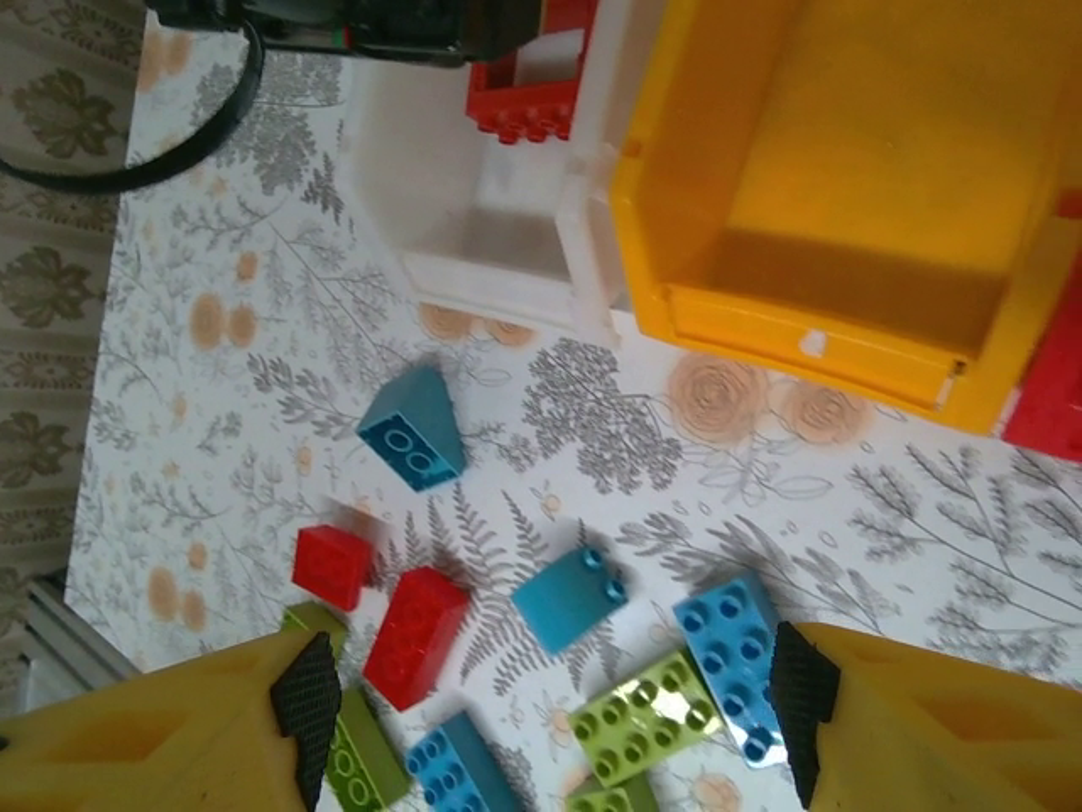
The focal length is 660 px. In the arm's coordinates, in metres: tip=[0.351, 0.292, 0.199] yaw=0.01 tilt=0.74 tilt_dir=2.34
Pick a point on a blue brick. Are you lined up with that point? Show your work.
Blue brick: at (572, 592)
Where the gripper would land if lowered straight down: (807, 524)
Gap right in the picture: about -0.089 m
Gap up in the picture: about -0.029 m
Picture right, in the arm's axes = (cos(yaw), sin(yaw)) = (cos(0.01), sin(0.01)) = (1.000, 0.010)
Picture up, in the arm's axes = (-sin(yaw), cos(yaw)) = (-0.010, 1.000)
Move = gap right * picture right + gap up * picture up = -0.089 * (1.000, 0.010) + (-0.029) * (-0.010, 1.000) = (-0.089, -0.030) m
New position = tip + move = (0.351, 0.292) + (-0.089, -0.030) = (0.262, 0.262) m
Distance to move = sqrt((-0.089)^2 + (-0.030)^2) = 0.094 m
Lined up (within 0.02 m)? 0.094 >= 0.02, so no
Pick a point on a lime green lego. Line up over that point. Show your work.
Lime green lego: at (655, 714)
Where the gripper would land if lowered straight down: (807, 524)
Gap right in the picture: about -0.057 m
Gap up in the picture: about -0.074 m
Picture right, in the arm's axes = (cos(yaw), sin(yaw)) = (cos(0.01), sin(0.01)) = (1.000, 0.010)
Picture up, in the arm's axes = (-sin(yaw), cos(yaw)) = (-0.010, 1.000)
Move = gap right * picture right + gap up * picture up = -0.057 * (1.000, 0.010) + (-0.074) * (-0.010, 1.000) = (-0.056, -0.075) m
New position = tip + move = (0.351, 0.292) + (-0.056, -0.075) = (0.295, 0.217) m
Distance to move = sqrt((-0.056)^2 + (-0.075)^2) = 0.094 m
Lined up to begin with (within 0.02 m)? 0.094 >= 0.02, so no
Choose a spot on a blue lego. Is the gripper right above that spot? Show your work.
Blue lego: at (408, 423)
Where the gripper would land if lowered straight down: (807, 524)
Gap right in the picture: about -0.169 m
Gap up in the picture: about 0.044 m
Picture right, in the arm's axes = (cos(yaw), sin(yaw)) = (cos(0.01), sin(0.01)) = (1.000, 0.010)
Picture up, in the arm's axes = (-sin(yaw), cos(yaw)) = (-0.010, 1.000)
Move = gap right * picture right + gap up * picture up = -0.169 * (1.000, 0.010) + 0.044 * (-0.010, 1.000) = (-0.169, 0.042) m
New position = tip + move = (0.351, 0.292) + (-0.169, 0.042) = (0.182, 0.334) m
Distance to move = sqrt((-0.169)^2 + 0.042^2) = 0.174 m
Lined up (within 0.02 m)? 0.174 >= 0.02, so no
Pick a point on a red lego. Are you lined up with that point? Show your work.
Red lego: at (426, 609)
Where the gripper would land if lowered straight down: (807, 524)
Gap right in the picture: about -0.172 m
Gap up in the picture: about -0.045 m
Picture right, in the arm's axes = (cos(yaw), sin(yaw)) = (cos(0.01), sin(0.01)) = (1.000, 0.010)
Picture up, in the arm's axes = (-sin(yaw), cos(yaw)) = (-0.010, 1.000)
Move = gap right * picture right + gap up * picture up = -0.172 * (1.000, 0.010) + (-0.045) * (-0.010, 1.000) = (-0.172, -0.047) m
New position = tip + move = (0.351, 0.292) + (-0.172, -0.047) = (0.179, 0.245) m
Distance to move = sqrt((-0.172)^2 + (-0.047)^2) = 0.178 m
Lined up (within 0.02 m)? 0.178 >= 0.02, so no
